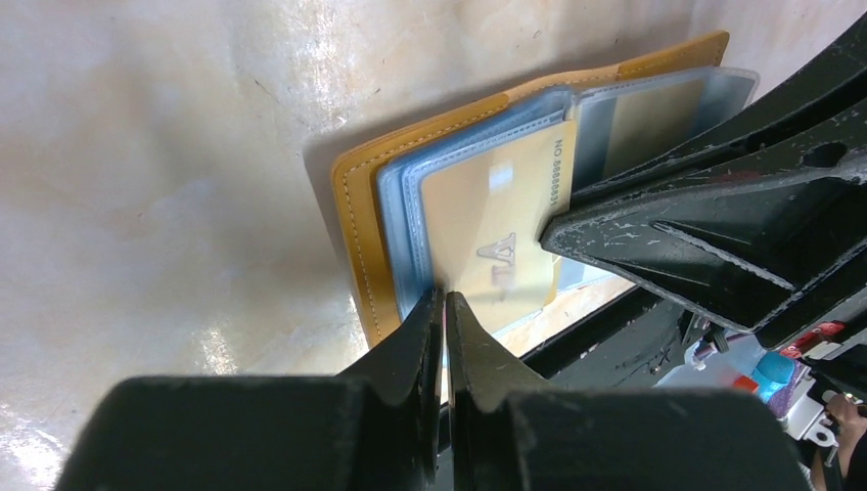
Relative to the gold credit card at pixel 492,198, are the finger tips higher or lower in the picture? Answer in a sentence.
The finger tips are lower in the picture.

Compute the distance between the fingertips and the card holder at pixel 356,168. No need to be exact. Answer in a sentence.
It measures 2 in.

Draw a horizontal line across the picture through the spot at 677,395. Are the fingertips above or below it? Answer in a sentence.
The fingertips appear above the spot at 677,395 in the picture.

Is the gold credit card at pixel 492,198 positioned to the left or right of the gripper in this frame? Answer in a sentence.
That's right.

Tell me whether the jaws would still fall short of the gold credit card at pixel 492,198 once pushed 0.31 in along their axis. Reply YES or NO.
YES

